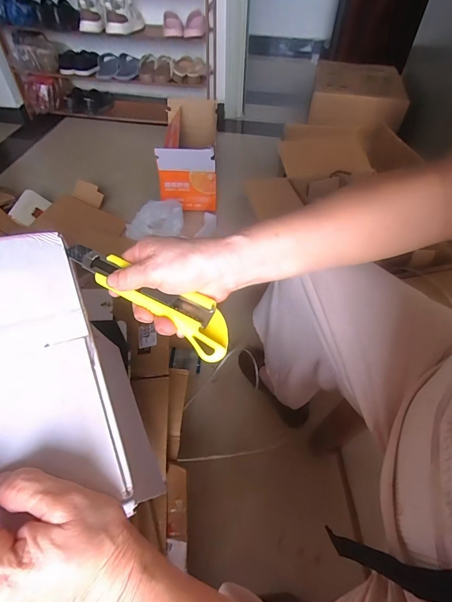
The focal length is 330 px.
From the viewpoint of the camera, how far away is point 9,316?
276mm

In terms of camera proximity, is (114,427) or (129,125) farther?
(129,125)

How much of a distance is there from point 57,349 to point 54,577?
150mm

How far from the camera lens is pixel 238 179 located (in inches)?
72.28

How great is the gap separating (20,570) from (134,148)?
190.8cm

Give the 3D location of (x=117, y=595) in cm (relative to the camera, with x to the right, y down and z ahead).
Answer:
(-6.3, 17.3, 19.4)

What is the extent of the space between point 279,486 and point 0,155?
1788mm

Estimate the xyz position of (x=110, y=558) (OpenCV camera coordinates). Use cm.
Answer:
(-6.7, 15.0, 19.2)

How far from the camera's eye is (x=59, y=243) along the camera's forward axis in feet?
1.074

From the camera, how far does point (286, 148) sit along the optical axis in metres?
1.040

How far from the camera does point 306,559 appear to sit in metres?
0.621

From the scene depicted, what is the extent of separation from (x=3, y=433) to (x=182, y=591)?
158mm

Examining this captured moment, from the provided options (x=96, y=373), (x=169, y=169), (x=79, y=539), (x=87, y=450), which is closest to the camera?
(x=79, y=539)

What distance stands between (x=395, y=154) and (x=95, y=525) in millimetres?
1433

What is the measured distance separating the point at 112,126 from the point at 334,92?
1055mm

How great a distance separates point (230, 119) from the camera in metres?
1.735

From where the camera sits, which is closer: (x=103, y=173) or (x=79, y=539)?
(x=79, y=539)

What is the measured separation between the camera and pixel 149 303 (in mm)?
287

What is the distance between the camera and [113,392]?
20.01 inches

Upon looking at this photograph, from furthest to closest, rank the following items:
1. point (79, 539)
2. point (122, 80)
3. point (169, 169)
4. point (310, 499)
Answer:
point (122, 80), point (169, 169), point (310, 499), point (79, 539)

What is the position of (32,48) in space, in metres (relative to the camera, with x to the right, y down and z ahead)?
(-0.826, -1.082, 1.413)

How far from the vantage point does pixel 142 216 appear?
1.156 meters

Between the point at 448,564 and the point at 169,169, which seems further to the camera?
the point at 169,169
